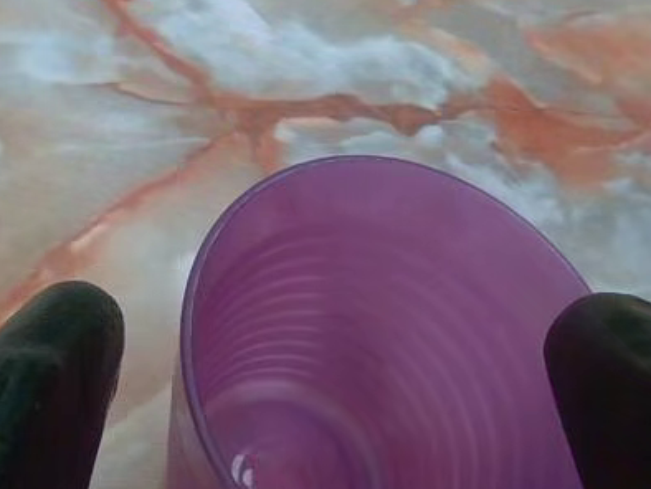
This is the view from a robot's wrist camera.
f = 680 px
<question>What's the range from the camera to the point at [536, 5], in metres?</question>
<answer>0.32 m</answer>
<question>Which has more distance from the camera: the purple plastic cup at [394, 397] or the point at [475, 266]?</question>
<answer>The purple plastic cup at [394, 397]</answer>
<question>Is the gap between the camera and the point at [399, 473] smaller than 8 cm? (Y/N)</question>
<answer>N</answer>
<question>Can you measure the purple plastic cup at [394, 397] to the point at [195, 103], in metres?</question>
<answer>0.13 m</answer>
